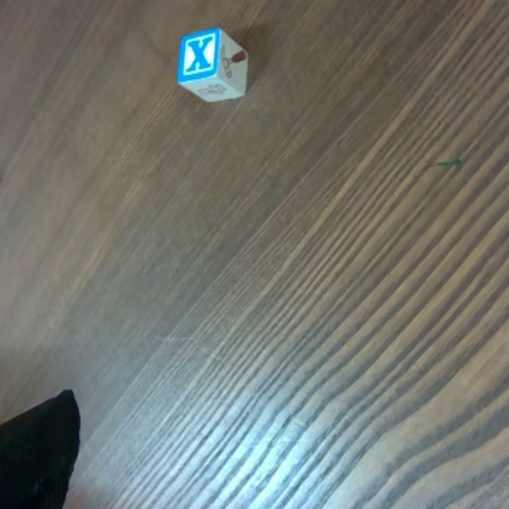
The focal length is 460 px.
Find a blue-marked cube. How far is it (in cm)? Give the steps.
Position in the image: (211, 54)
Opposite edges: (213, 28), (213, 101)
Size in the image = 101 - 28 = 73 px
Physical size ~ 4.2 cm
Distance from the camera = focal length * physical size / size in the image = 460 * 4.2 / 73 = 26.5 cm
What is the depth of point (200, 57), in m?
0.266
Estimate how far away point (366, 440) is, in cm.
23.1
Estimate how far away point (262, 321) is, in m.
0.265
